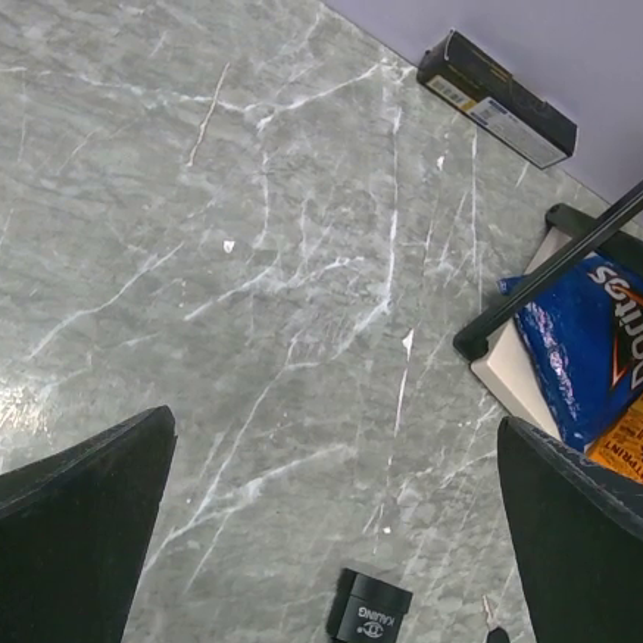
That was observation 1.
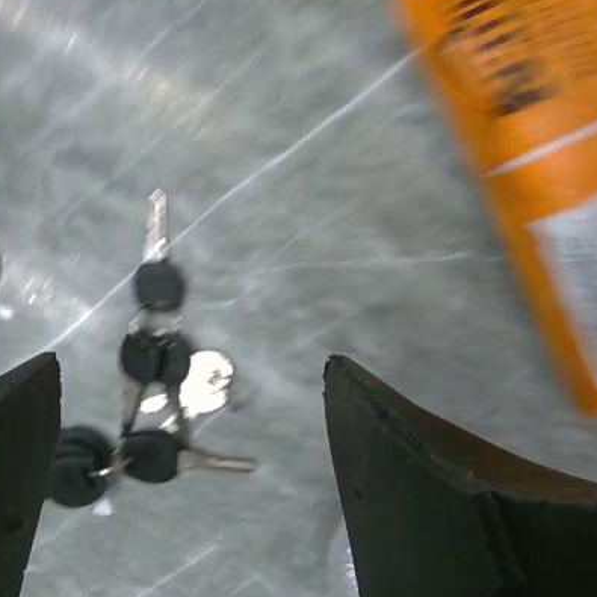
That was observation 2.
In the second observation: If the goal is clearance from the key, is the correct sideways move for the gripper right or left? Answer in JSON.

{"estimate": "right"}

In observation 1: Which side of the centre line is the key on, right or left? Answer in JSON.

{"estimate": "right"}

